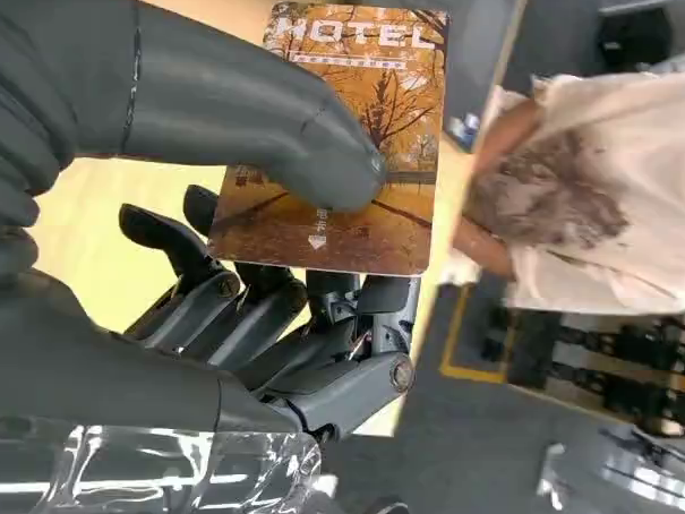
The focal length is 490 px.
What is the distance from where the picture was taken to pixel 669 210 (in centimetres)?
70.0

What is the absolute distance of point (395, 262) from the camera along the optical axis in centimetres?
12.1

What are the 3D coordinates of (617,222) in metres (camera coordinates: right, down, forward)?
(0.434, -0.055, 0.744)

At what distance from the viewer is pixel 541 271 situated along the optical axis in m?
0.836

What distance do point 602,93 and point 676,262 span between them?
29.7cm

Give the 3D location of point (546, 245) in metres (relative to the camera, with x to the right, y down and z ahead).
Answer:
(0.352, -0.020, 0.824)

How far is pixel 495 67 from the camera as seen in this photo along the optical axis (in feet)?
2.088

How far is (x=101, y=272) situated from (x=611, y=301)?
29.23 inches

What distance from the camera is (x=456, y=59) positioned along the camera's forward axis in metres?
0.568

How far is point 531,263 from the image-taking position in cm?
84.5

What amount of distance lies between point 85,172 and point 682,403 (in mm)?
1968

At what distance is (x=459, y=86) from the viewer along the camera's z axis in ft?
1.913

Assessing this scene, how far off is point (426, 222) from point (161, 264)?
0.922ft

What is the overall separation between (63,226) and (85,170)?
3.7cm

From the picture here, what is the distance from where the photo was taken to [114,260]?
335 mm

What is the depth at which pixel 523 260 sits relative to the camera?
85.5 cm

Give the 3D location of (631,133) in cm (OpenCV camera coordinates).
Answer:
(45.0, -19.3, 73.5)
